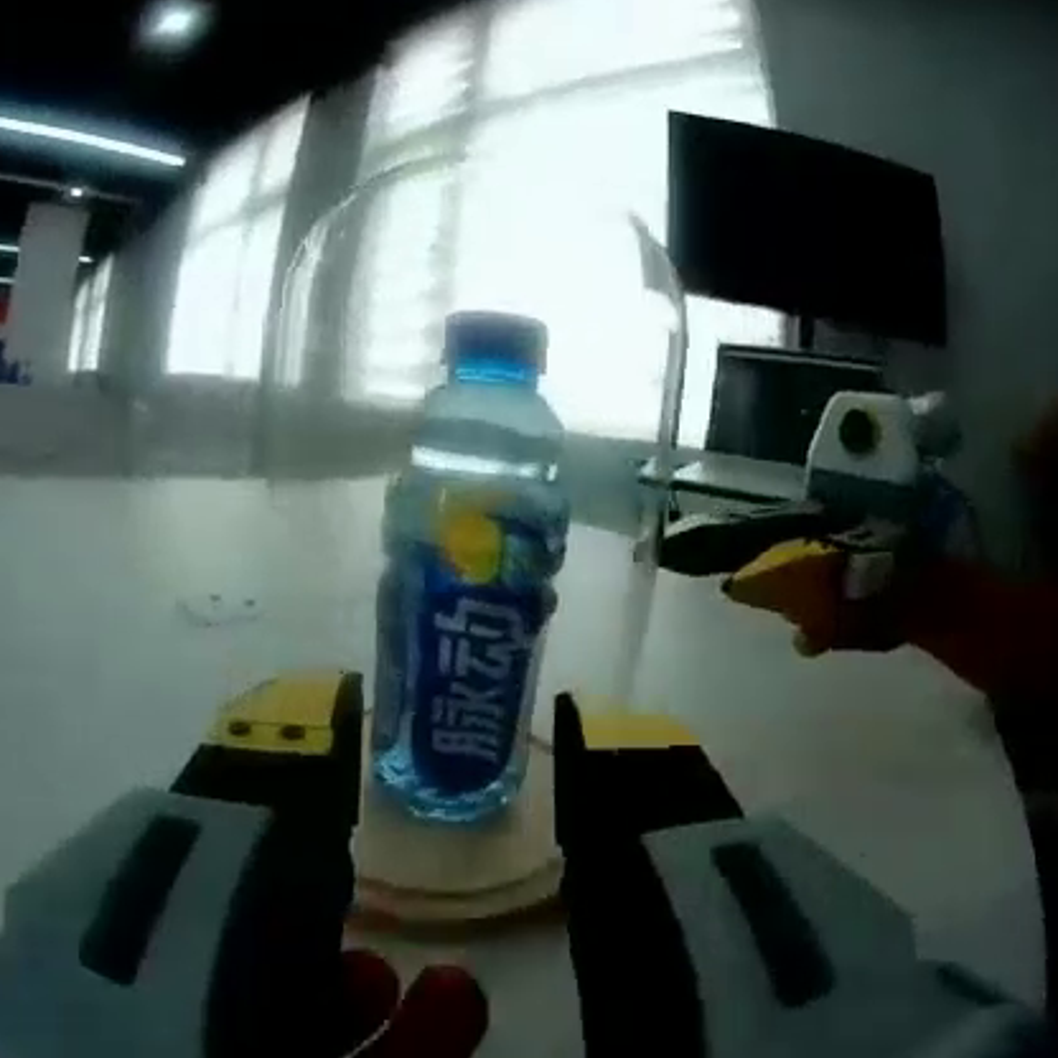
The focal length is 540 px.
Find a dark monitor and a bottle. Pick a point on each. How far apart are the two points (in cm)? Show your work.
Dark monitor: at (802, 227), depth ≈ 81.4 cm
Bottle: at (474, 527), depth ≈ 17.3 cm
Offset across the image ≈ 75.8 cm
Depth offset = 81.4 - 17.3 = 64.1 cm
Straight-line distance = √(offset across the image² + depth offset²) = √(75.8² + 64.1²) = 99.3 cm
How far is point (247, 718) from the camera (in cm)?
8.8
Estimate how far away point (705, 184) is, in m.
0.837
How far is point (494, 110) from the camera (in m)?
1.673
